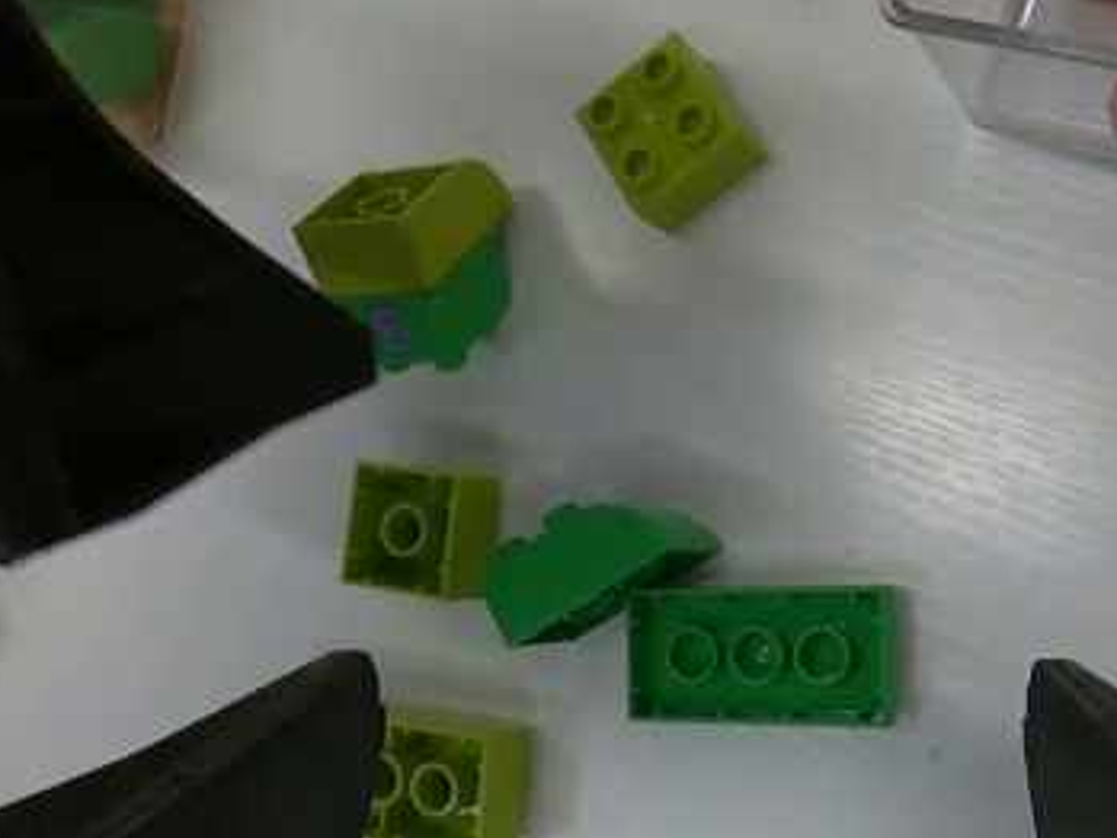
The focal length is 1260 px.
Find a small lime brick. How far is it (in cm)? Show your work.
Pixel: (670, 132)
Edge pixels: (622, 74), (720, 196)
Apparent size = √((720 - 622)² + (196 - 74)²) = 156 px
Real size ≈ 3.6 cm
Distance = focal length × real size / apparent size = 1260 × 3.6 / 156 = 29.1 cm
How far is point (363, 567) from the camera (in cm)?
31.7
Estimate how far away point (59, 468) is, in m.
0.183
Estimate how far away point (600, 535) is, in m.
0.283
